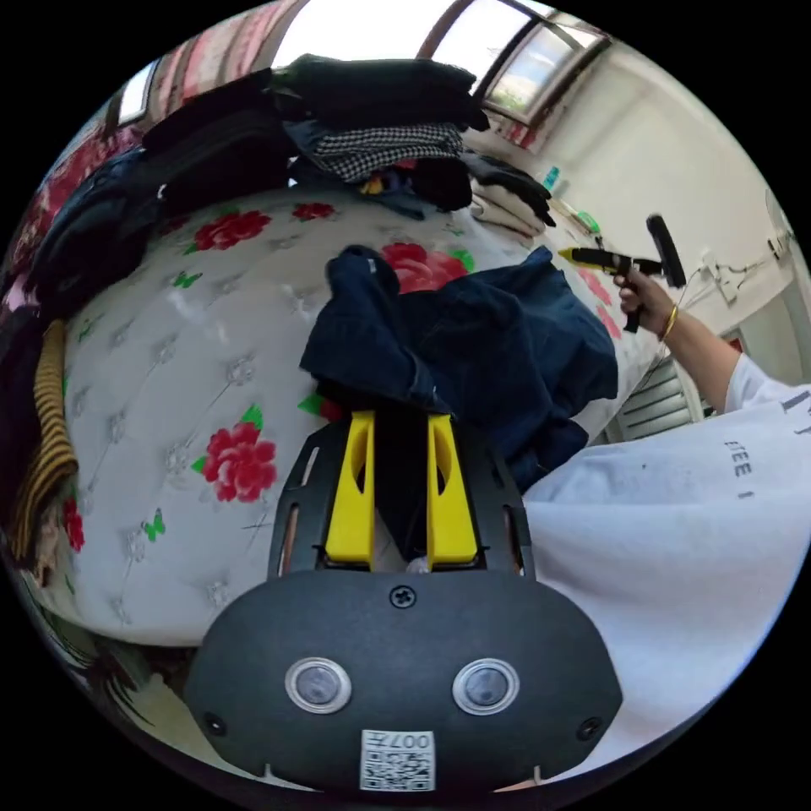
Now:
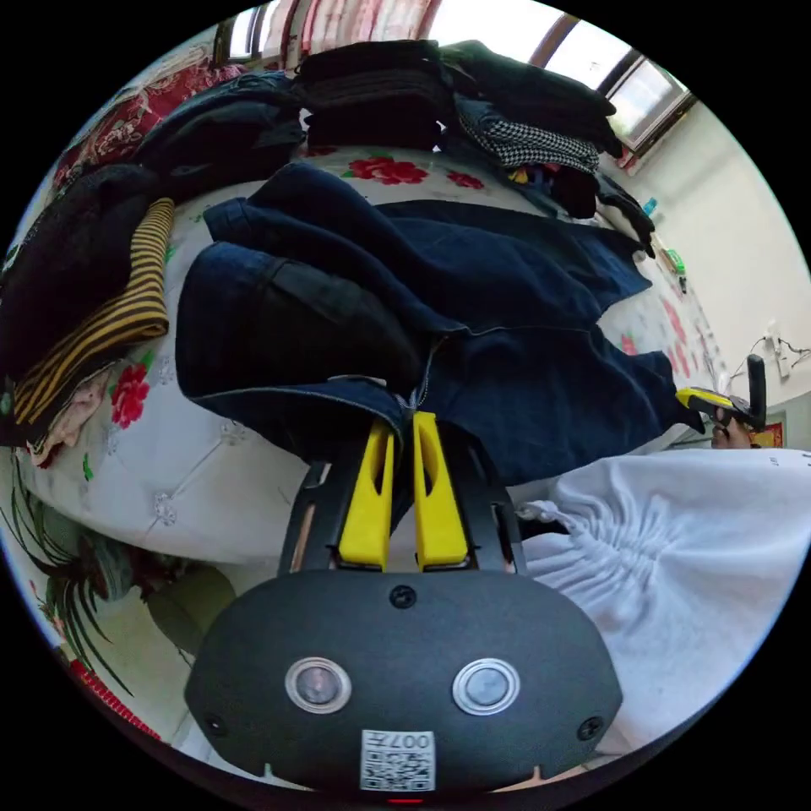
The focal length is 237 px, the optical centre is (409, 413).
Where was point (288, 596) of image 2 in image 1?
on the gripper
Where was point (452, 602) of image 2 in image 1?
on the gripper
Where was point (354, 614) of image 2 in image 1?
on the gripper
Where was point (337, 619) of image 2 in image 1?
on the gripper
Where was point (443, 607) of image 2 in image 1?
on the gripper
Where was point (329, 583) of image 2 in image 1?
on the gripper
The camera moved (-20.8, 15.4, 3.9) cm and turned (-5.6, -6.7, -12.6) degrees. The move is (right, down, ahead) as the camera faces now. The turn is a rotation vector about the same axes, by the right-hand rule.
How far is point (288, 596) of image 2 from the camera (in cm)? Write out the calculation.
In image 1: it moves with the camera, so can't triangulate
Estimated depth ≈ 4.3 cm
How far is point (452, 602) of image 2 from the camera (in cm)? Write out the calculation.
In image 1: it moves with the camera, so can't triangulate
Estimated depth ≈ 4.5 cm
